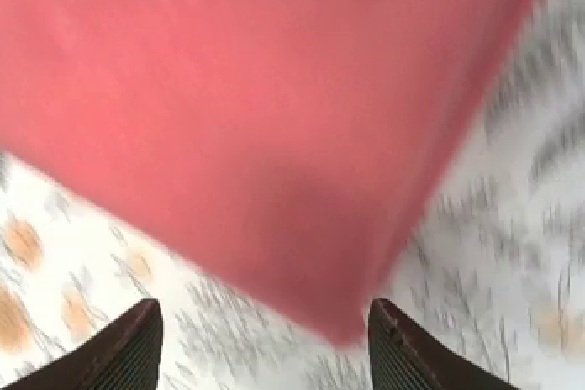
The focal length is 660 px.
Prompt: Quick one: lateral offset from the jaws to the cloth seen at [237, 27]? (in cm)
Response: left by 0.9 centimetres

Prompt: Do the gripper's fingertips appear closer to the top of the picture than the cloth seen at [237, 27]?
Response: no

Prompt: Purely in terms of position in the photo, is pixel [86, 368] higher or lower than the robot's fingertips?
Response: lower

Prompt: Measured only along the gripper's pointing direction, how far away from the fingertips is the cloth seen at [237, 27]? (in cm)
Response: 9.3 centimetres

